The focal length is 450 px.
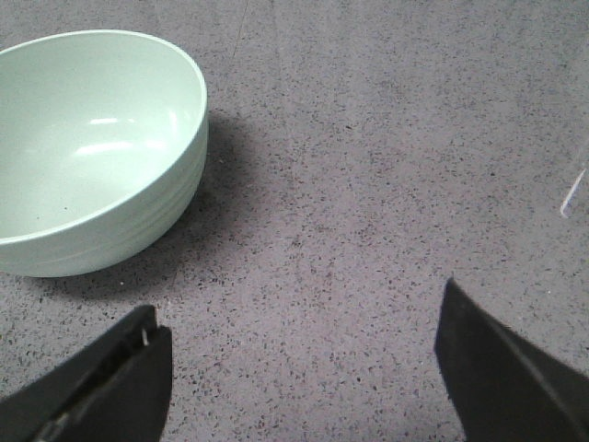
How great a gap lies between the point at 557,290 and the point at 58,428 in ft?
1.002

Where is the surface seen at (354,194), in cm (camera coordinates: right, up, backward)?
(4.9, 1.2, -35.2)

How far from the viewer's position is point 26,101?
1.155ft

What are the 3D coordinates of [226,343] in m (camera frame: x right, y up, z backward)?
(-0.040, -0.083, -0.284)

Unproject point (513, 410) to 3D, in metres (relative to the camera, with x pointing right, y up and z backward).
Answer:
(0.038, -0.035, -0.079)

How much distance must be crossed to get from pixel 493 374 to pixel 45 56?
373 millimetres

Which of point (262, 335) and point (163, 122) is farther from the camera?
point (163, 122)

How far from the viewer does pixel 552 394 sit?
0.071 metres

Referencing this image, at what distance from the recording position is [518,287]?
29.5 cm

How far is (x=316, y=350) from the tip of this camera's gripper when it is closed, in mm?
170

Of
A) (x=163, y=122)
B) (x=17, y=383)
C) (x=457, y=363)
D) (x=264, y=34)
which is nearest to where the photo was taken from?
(x=457, y=363)

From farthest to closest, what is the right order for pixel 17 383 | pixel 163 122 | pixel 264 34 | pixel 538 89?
pixel 264 34
pixel 538 89
pixel 163 122
pixel 17 383

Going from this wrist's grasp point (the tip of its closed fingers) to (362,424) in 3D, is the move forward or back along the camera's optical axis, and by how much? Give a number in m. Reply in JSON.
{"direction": "forward", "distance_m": 0.134}

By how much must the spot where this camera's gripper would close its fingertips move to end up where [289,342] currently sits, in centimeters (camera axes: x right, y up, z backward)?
(-0.4, -5.0, -16.5)

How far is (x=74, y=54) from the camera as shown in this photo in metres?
0.350

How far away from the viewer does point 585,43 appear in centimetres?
45.8

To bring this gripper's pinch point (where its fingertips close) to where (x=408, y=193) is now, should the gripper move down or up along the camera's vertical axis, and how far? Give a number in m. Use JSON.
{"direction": "up", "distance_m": 0.045}

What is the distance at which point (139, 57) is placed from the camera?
34.6 centimetres

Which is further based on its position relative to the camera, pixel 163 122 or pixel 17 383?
pixel 163 122

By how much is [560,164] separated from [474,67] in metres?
0.137

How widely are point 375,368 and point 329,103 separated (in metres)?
0.248

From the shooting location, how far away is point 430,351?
0.896ft

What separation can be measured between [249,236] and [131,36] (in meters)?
0.172

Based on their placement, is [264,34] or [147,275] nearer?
[147,275]

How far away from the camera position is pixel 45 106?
1.185ft

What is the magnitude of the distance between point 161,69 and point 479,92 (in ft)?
0.925

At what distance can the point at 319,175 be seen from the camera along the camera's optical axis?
14.46 inches
